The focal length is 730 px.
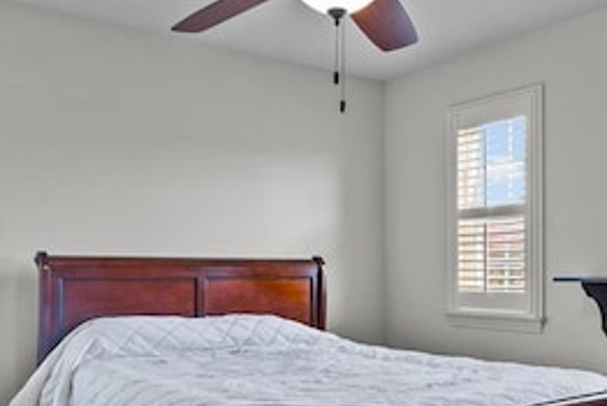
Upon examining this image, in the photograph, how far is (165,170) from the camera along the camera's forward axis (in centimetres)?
431

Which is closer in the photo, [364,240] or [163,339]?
[163,339]

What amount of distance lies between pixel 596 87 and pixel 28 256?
10.1ft

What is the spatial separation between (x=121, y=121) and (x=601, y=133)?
8.50 feet

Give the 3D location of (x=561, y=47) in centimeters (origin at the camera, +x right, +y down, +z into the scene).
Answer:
(140, -82, 404)

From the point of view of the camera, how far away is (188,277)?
4178 mm

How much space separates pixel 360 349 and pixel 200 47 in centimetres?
204

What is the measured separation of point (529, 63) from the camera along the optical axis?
422 cm

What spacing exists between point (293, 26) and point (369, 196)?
4.77ft

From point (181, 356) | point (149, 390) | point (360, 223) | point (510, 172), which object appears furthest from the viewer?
point (360, 223)

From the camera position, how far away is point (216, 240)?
4.45 metres

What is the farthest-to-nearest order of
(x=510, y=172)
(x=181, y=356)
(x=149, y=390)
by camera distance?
1. (x=510, y=172)
2. (x=181, y=356)
3. (x=149, y=390)

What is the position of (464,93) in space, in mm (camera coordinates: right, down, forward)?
(1007, -661, 4644)

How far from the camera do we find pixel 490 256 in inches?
173

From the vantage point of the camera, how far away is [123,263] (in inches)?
157

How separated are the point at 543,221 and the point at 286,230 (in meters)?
1.61

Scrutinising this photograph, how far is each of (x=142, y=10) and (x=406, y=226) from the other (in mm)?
2218

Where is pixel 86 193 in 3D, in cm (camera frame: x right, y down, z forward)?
(-118, -4, 403)

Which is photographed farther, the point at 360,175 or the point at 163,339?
the point at 360,175

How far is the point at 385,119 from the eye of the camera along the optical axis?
5308 mm

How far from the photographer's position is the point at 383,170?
5.28 m

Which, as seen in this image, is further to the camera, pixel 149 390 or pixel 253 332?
pixel 253 332

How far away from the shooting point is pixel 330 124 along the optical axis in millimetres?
5038
